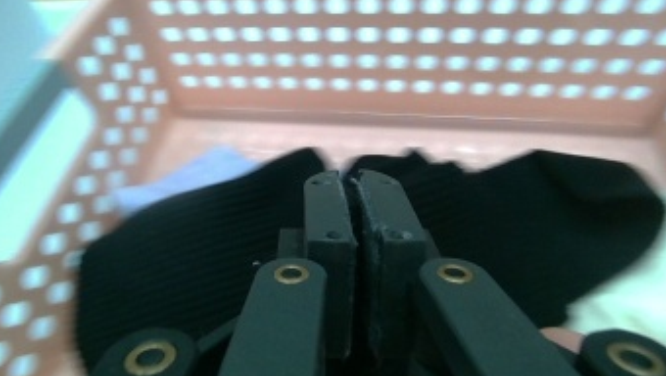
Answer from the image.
1. Between the black ribbed cloth at x=196, y=245 and the perforated basket wall at x=410, y=40, what's closest to the camera?
The black ribbed cloth.
2. Which is the far one, point x=216, y=110 or point x=596, y=40?
Point x=216, y=110.
3. In this picture, how far from the camera is point x=619, y=235? Round it. Spell it out.
Seventeen centimetres.
4. Give the 3D distance separating the perforated basket wall at x=410, y=40 and the black ribbed cloth at x=196, y=245. Round it. Spell it out.
Fourteen centimetres.
5. I need to know which of point x=275, y=296 and point x=328, y=188 is farther from the camera.
Point x=328, y=188.
6. Say which is more distant from the camera: point x=173, y=122 or point x=653, y=345.
Point x=173, y=122.
